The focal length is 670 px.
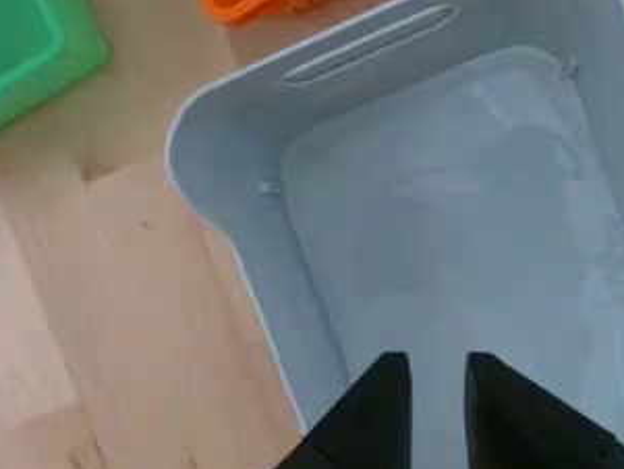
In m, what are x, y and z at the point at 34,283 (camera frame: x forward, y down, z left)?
(0.335, 0.024, 0.132)

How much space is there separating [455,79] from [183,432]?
7.90 inches

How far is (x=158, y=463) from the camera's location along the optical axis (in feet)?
1.057

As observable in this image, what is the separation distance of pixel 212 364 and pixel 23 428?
0.354 ft

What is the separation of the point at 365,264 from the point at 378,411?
0.672 ft

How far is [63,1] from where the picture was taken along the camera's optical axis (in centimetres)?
29.0

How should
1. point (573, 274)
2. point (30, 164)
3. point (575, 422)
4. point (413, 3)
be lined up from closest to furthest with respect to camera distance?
point (575, 422) → point (413, 3) → point (573, 274) → point (30, 164)

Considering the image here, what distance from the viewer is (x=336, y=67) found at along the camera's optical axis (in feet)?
0.698

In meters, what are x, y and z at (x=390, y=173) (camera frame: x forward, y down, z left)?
(0.277, -0.025, -0.033)

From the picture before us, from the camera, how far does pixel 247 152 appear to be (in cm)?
24.7

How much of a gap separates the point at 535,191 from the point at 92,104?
0.202 metres

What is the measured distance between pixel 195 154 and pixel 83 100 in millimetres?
133

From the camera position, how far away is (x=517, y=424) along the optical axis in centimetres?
7.5

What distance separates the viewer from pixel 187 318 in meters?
0.313

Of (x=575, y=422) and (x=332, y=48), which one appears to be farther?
(x=332, y=48)

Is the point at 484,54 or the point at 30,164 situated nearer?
the point at 484,54

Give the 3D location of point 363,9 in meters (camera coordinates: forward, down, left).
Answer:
(0.282, -0.093, -0.022)

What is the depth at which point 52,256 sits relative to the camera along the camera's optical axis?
0.331 m

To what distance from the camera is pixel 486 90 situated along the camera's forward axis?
26.4 centimetres

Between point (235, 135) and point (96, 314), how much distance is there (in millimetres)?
140

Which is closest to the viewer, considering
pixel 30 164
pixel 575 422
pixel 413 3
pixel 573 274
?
pixel 575 422

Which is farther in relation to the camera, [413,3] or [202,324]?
[202,324]

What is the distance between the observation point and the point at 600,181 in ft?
0.834
